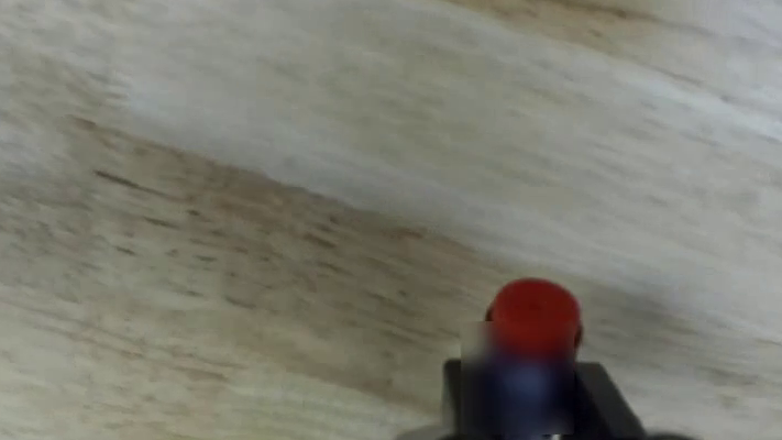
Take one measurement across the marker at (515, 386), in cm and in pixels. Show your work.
Physical span ≈ 1.6 cm
Endpoints: (483, 379), (563, 396)
Apparent span = √((563 − 483)² + (396 − 379)²) = 82 px
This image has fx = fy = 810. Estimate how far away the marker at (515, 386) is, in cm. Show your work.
Depth = focal length × physical span / apparent span = 810 × 1.6 / 82 = 15.8 cm
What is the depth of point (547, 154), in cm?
18.9
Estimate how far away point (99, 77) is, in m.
0.195
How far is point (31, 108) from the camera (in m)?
0.200
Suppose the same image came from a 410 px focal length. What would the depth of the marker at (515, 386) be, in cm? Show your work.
Depth = focal length × physical span / apparent span = 410 × 1.6 / 82 = 8.0 cm
